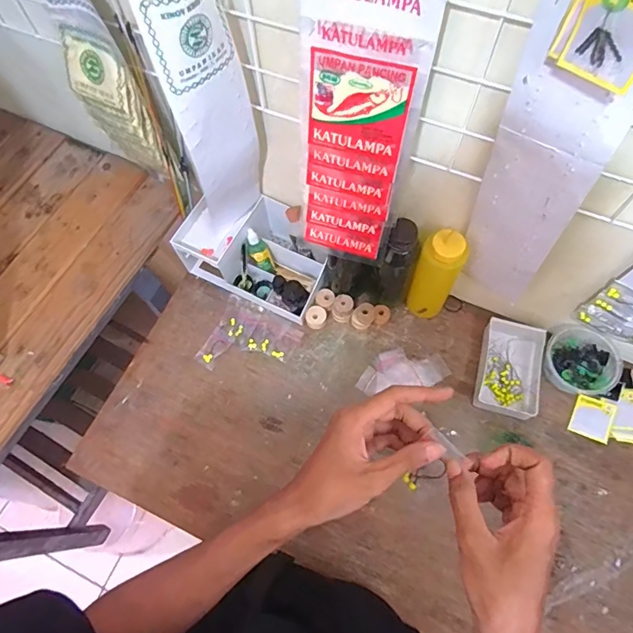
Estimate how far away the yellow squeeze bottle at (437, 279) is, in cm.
67.5
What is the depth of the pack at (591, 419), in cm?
67.8
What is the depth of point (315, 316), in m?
0.74
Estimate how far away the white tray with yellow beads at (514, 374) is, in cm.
70.4
